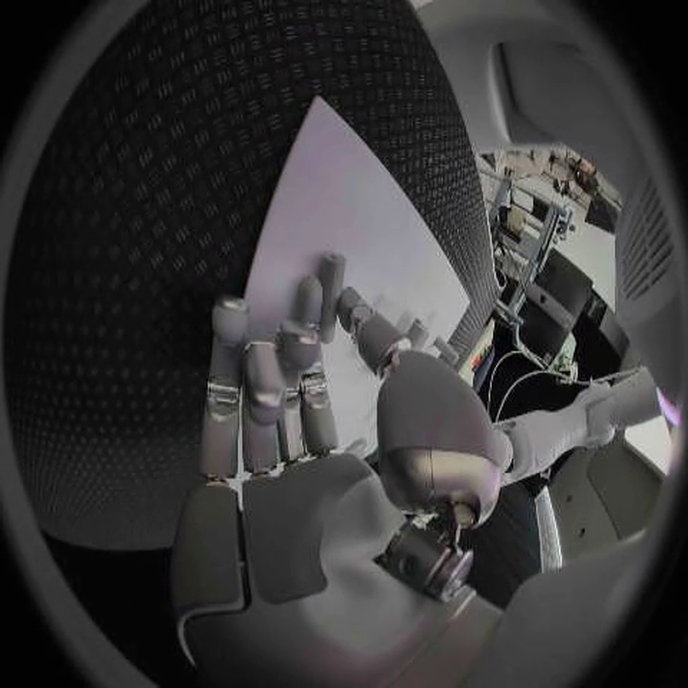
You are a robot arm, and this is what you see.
Prompt: Please tell me the depth of the spot at pixel (234, 185) as seen from the camera. No need to be exact.
Response: ~7 cm

Prompt: Please tell me the depth of the spot at pixel (184, 406) as seen from the camera. No need to be exact.
Response: ~11 cm

Prompt: Please tell me the depth of the spot at pixel (361, 402) as seen from the camera. No need to be exact.
Response: ~26 cm

Prompt: Please tell me the depth of the spot at pixel (222, 172) as seen from the camera. No need to be exact.
Response: ~7 cm

Prompt: Please tell me the depth of the spot at pixel (439, 311) as seen from the camera. No need to be exact.
Response: ~26 cm

Prompt: Please tell me the depth of the spot at pixel (248, 263) as seen from the camera. No need to be exact.
Response: ~10 cm

Prompt: Any idea how far the spot at pixel (184, 406) is from the spot at pixel (356, 420)? No need to be exact.
Response: ~23 cm

Prompt: What is the direct line distance between the spot at pixel (248, 263) and the spot at pixel (439, 311)? No need to be exact.
Response: ~25 cm

